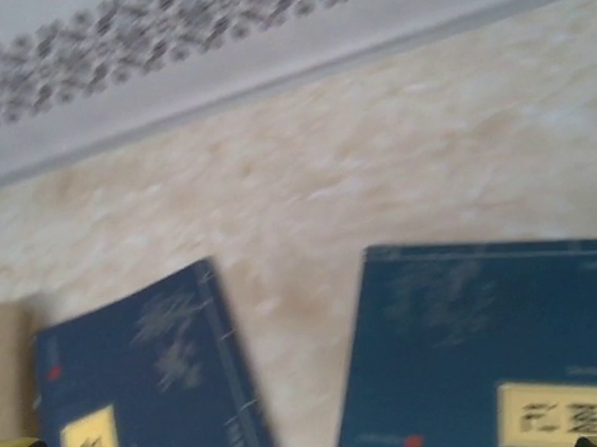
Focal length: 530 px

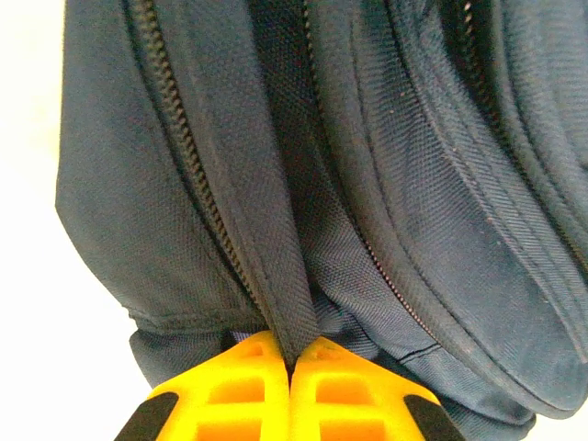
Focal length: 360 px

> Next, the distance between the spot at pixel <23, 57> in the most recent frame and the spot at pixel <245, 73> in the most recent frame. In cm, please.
8.3
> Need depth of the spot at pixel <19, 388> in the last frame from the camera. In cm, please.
11.7
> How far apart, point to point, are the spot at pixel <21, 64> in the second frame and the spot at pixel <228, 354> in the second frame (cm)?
10.1
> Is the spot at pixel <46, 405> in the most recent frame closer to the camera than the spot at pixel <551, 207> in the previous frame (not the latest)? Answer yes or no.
Yes.
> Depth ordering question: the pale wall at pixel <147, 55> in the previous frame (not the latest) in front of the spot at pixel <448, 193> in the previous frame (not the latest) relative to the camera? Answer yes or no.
No.
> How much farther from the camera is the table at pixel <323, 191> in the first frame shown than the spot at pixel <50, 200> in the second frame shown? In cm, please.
27.1
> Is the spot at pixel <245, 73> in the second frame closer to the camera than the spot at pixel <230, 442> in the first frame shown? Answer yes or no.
Yes.
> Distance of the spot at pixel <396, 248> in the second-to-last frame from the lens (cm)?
32.6
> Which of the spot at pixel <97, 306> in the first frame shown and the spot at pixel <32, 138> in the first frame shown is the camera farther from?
spot at pixel <32, 138> in the first frame shown
